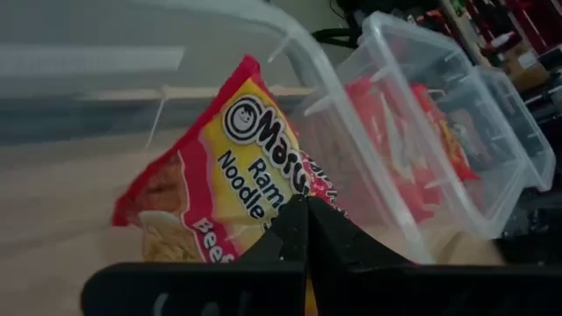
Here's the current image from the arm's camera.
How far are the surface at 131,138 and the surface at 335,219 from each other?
~7.1 in
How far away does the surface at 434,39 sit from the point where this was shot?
~12.4 in
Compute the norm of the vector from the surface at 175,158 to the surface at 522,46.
~107.7 in
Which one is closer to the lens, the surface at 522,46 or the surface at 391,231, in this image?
the surface at 391,231
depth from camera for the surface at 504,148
~13.7 in
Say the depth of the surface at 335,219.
~3.2 in
